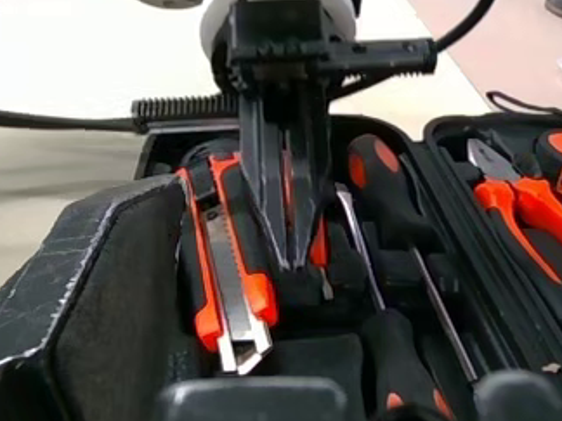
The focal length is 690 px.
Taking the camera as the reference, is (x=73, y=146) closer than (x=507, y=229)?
No

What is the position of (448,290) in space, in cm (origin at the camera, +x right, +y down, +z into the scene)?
(7.0, 3.3, 27.9)

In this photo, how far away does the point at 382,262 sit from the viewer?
0.291m

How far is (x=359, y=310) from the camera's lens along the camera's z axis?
27.2cm

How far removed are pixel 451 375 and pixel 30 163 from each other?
24.1cm

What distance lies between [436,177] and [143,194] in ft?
0.891

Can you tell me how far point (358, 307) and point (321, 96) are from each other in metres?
0.085

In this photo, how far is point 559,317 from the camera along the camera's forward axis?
26.3 centimetres

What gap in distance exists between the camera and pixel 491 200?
12.94 inches

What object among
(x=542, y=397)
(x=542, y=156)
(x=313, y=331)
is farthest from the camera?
(x=542, y=156)

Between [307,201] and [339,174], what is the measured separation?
12.5 centimetres

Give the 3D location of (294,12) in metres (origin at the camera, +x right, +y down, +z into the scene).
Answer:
(0.005, -0.072, 0.245)

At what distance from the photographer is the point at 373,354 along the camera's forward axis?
24.9 centimetres

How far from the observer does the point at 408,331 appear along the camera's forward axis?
0.846ft

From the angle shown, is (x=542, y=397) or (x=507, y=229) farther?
(x=507, y=229)

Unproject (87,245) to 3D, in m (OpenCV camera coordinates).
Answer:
(-0.019, 0.003, 0.071)

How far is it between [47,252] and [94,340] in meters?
0.011

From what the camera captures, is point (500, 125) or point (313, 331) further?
point (500, 125)

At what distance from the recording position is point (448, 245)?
303 mm

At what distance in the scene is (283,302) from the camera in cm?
27.0

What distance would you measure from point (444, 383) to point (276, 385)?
0.210 meters

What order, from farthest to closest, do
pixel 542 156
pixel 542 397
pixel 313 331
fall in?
pixel 542 156
pixel 313 331
pixel 542 397

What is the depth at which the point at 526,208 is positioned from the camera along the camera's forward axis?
1.073ft
